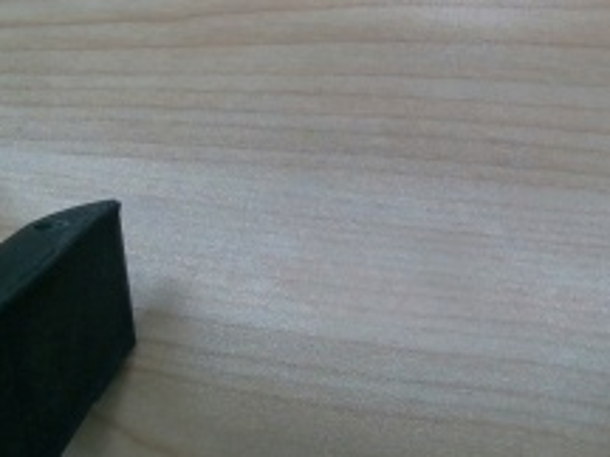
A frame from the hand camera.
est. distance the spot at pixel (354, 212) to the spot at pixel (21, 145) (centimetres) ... 9
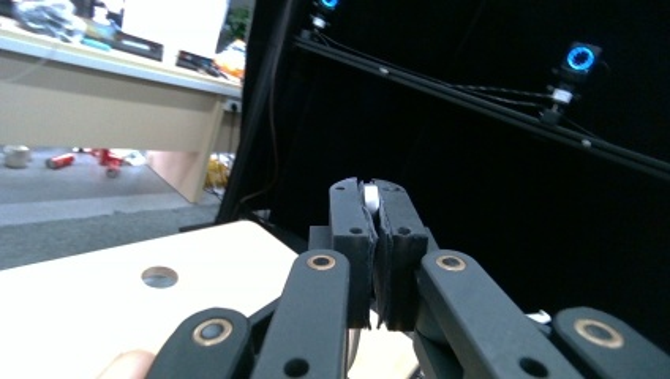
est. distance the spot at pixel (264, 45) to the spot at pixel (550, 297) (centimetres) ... 144
